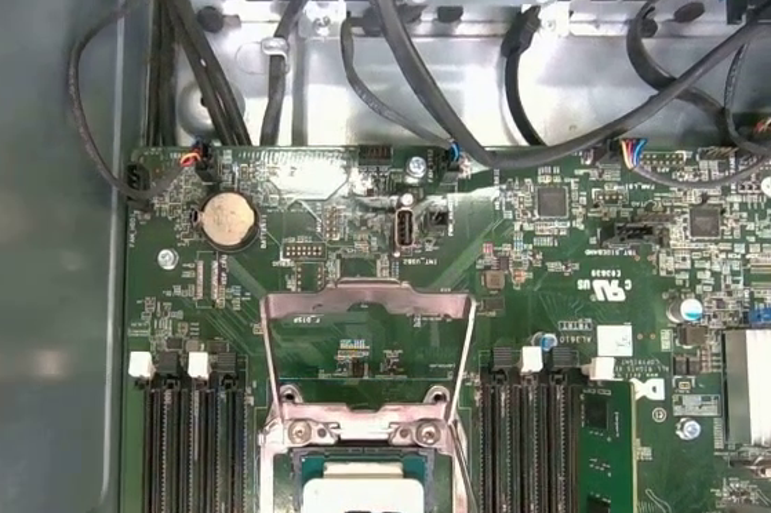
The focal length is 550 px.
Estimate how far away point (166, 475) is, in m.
0.20
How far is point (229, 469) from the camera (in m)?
0.20
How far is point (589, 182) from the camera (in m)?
0.21
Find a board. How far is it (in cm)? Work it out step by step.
Position in the image: (581, 255)
Endpoints: (123, 384), (722, 384)
Size in pixels = 722 − 123 = 599 px
True size ≈ 22.3 cm
Depth = focal length × true size ÷ size in pixels = 550 × 22.3 ÷ 599 = 20.5 cm
